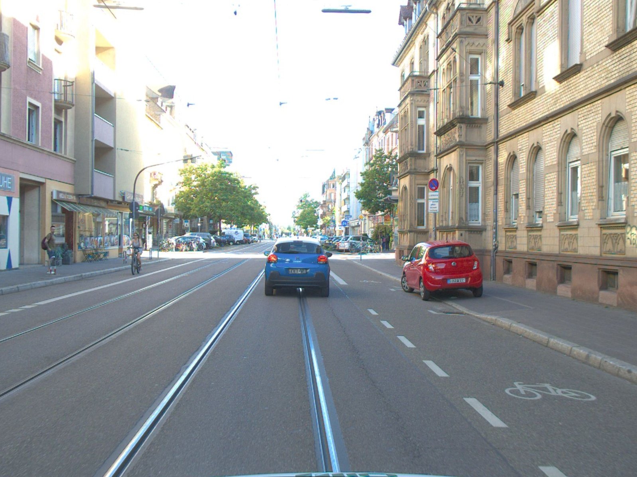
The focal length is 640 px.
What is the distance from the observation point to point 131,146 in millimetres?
40437

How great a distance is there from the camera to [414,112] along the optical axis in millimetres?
32241

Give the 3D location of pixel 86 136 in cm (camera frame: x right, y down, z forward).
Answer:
(-1165, -490, 3220)

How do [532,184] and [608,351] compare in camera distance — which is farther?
[532,184]

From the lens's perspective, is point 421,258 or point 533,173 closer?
point 421,258

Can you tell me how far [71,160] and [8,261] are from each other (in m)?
8.21

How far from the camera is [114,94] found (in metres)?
36.8

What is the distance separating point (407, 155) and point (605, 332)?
22.6 m

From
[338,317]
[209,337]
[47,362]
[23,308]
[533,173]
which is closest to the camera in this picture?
[47,362]

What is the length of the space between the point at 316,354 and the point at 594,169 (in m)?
9.65

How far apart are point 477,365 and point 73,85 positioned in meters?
27.8

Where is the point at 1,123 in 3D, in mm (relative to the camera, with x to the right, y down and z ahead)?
(-12056, -4180, 24295)

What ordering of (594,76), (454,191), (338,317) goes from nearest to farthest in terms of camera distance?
(338,317), (594,76), (454,191)

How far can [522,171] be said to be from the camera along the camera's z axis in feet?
64.9

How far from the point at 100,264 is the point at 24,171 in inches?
270

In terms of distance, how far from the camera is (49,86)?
28654 millimetres

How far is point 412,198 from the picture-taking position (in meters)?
32.2

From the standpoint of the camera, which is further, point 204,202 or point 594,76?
point 204,202

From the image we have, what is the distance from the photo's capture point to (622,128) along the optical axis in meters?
14.2

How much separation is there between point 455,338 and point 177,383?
4962mm

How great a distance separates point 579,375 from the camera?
767 centimetres

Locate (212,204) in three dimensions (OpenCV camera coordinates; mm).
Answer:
(-12580, -3879, 76031)

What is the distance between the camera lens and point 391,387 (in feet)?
21.8
